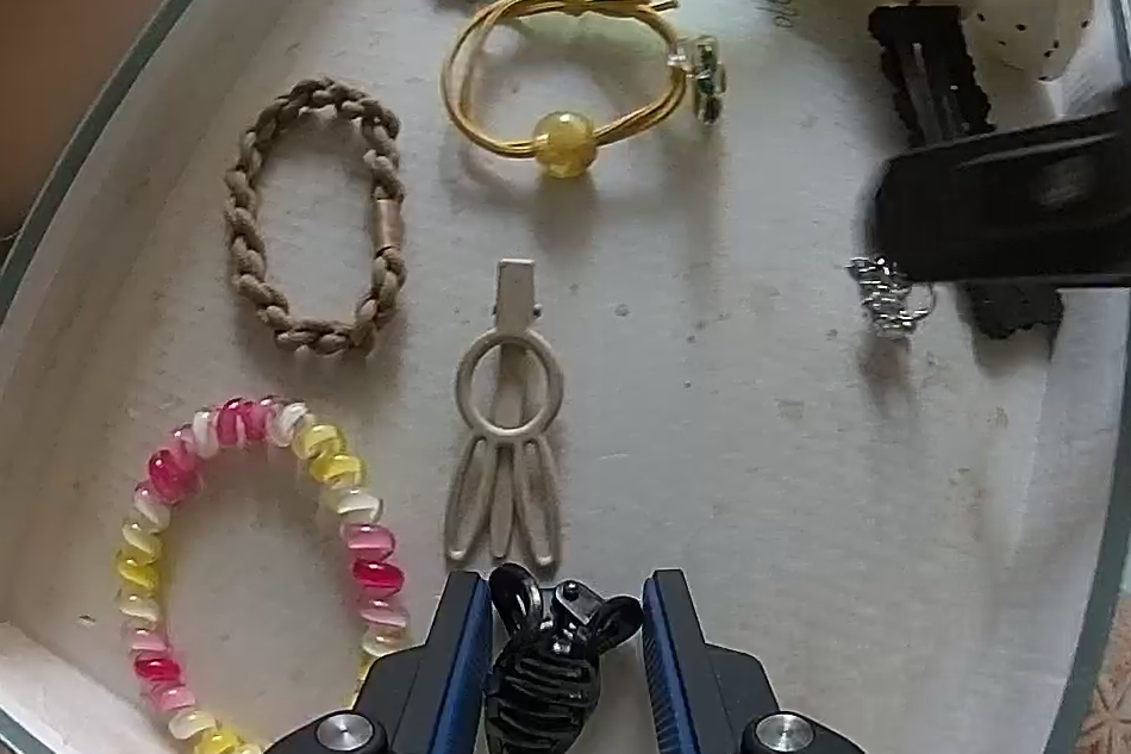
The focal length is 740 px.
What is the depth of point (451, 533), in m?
0.130
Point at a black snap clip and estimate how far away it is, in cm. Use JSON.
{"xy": [930, 72], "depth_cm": 14.3}
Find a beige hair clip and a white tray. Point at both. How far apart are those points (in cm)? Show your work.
Beige hair clip: at (501, 424), depth: about 13.4 cm
White tray: at (798, 449), depth: about 13.5 cm
Difference in the image plane: about 5.6 cm
Depth difference = 13.5 - 13.4 = 0.1 cm
Distance = sqrt(difference in the image plane^2 + depth difference^2) = sqrt(5.6^2 + 0.1^2) = 5.6 cm
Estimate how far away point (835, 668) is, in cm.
12.7
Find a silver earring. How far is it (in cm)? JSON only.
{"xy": [888, 294], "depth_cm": 14.1}
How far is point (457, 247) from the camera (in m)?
0.142
